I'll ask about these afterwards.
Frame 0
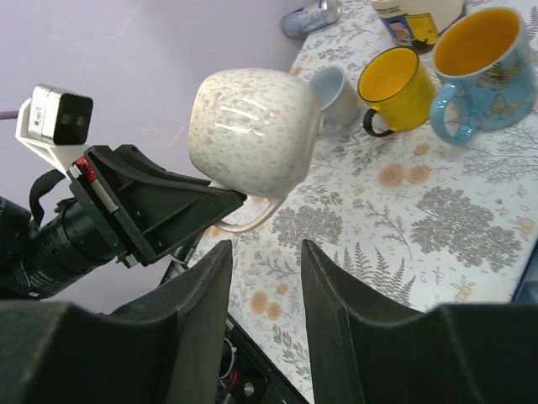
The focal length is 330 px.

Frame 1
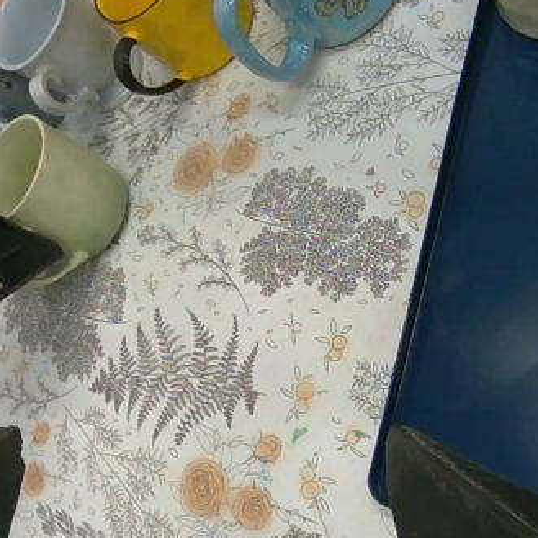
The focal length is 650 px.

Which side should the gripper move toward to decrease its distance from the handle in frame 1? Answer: left
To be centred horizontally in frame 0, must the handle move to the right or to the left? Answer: left
